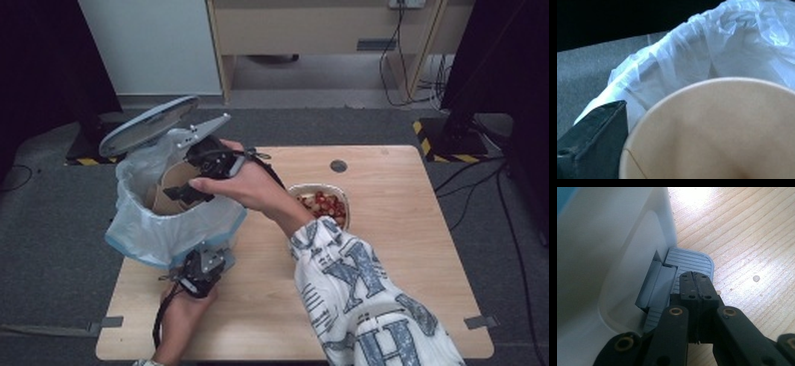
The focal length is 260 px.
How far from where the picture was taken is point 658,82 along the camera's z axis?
18.4 cm

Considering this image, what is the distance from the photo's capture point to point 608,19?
47.61 inches

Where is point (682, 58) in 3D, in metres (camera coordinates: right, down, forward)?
(0.005, -0.022, 0.194)

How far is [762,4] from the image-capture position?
202 mm

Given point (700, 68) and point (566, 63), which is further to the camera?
point (566, 63)

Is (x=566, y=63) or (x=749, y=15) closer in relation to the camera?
(x=749, y=15)

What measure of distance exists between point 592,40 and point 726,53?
3.968 feet

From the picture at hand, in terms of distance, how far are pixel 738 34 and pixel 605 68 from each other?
1.320 m

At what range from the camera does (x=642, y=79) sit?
17.0cm

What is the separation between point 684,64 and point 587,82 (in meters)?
1.285

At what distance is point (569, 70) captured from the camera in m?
1.484

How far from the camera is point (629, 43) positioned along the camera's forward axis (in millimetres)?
1582

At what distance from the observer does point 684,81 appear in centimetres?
20.5

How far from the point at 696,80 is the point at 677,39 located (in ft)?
0.141

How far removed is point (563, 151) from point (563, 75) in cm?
150.9

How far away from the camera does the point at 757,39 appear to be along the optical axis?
0.211 m

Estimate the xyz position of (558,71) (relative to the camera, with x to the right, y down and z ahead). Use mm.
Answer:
(-621, -92, 1489)

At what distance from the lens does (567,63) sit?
1.528m

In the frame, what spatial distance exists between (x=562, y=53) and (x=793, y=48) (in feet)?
5.194

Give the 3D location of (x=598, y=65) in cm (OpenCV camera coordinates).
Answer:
(-41.2, -12.6, 148.1)
